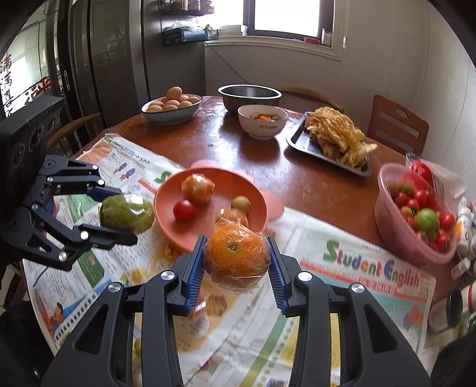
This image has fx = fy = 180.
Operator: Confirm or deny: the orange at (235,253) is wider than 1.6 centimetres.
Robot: yep
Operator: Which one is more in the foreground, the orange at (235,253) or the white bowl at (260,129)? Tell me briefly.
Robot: The orange sits closer.
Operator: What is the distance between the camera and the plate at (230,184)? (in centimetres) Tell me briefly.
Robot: 27.1 centimetres, roughly.
